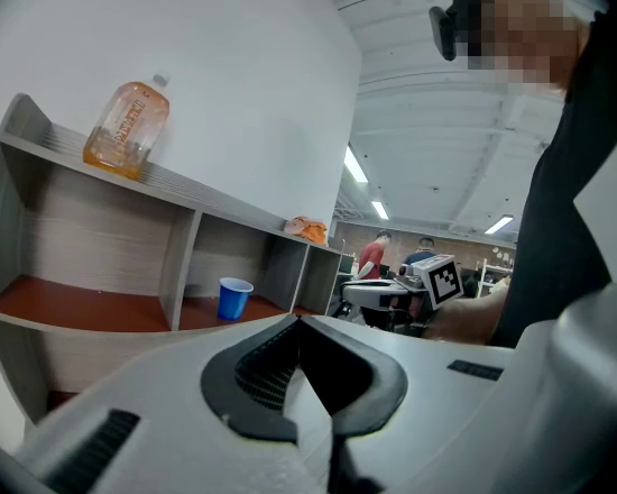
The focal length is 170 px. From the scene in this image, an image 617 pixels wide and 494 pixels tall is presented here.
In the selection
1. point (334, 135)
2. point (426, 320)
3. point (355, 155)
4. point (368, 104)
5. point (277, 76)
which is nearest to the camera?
point (426, 320)

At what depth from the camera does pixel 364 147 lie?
7.328 feet

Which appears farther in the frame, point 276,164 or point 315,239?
point 315,239

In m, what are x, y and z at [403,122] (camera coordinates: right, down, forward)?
(1.131, -1.410, 1.546)

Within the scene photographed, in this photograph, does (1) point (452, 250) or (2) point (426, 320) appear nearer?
(2) point (426, 320)

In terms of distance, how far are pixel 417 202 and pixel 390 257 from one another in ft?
5.60

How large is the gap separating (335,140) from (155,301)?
914 millimetres

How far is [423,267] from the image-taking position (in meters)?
0.23

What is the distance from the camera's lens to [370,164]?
8.620 ft

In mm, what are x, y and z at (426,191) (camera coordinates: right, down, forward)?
(2326, -1039, 2860)

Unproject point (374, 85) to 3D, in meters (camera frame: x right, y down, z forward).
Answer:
(0.673, -1.542, 1.187)

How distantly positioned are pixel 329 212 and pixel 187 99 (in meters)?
0.69

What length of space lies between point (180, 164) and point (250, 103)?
0.856ft

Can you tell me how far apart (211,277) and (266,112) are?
49.2 centimetres

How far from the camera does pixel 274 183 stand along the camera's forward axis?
1.615 feet

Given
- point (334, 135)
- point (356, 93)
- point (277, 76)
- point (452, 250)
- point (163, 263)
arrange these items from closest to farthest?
point (163, 263) < point (277, 76) < point (334, 135) < point (356, 93) < point (452, 250)

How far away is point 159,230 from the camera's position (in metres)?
0.27

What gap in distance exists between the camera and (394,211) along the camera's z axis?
4.39m

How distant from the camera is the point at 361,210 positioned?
4.33 meters

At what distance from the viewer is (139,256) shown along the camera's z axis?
24.4 centimetres

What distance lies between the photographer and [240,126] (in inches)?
13.92

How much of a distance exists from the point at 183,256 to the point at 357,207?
4513 millimetres

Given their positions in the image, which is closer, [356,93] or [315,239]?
[315,239]
